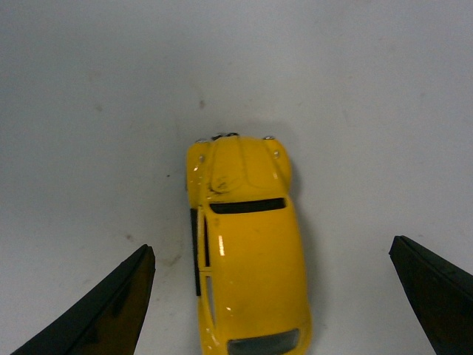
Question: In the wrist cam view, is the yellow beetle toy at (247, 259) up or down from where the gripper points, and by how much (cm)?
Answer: 0.4 centimetres down.

